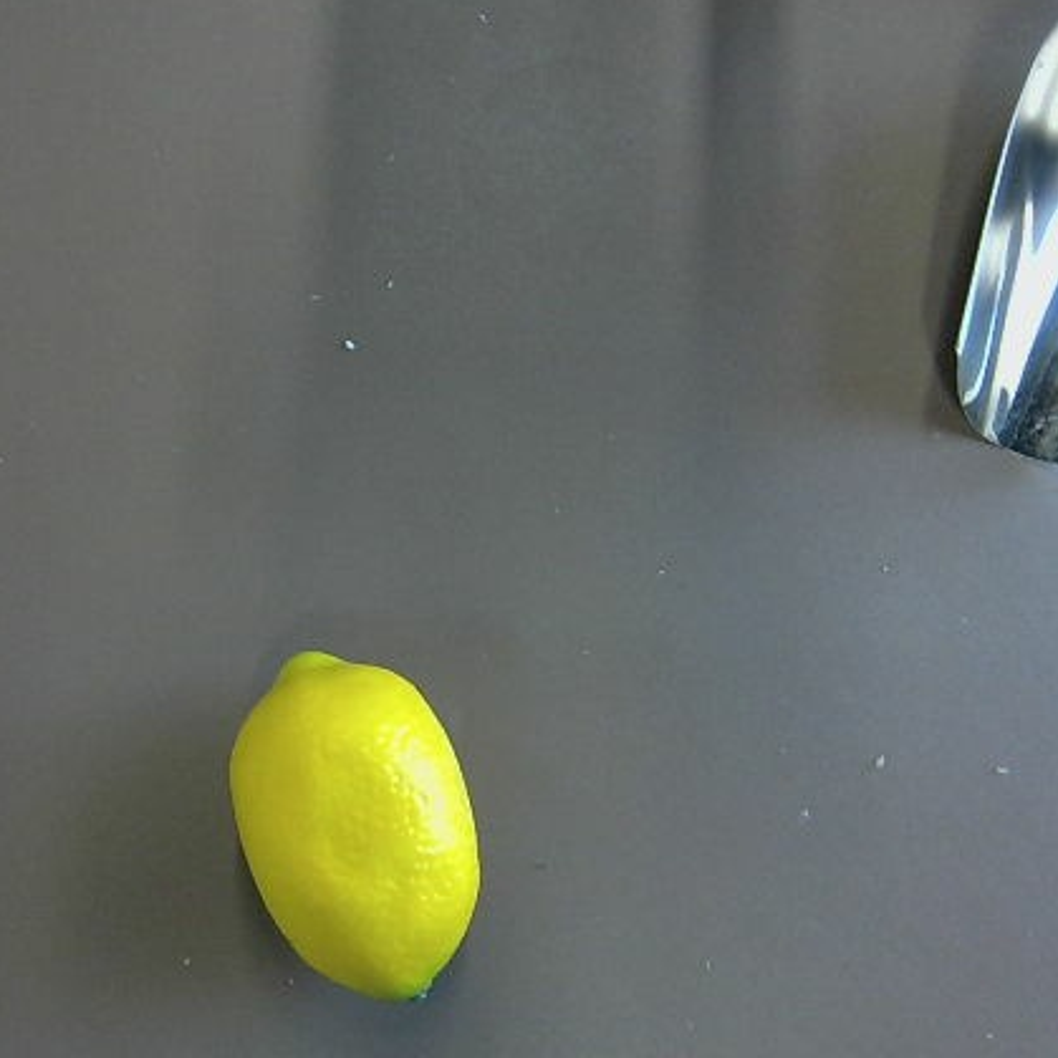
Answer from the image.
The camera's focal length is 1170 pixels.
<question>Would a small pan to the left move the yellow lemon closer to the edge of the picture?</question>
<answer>no</answer>
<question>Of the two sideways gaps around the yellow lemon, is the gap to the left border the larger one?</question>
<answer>no</answer>
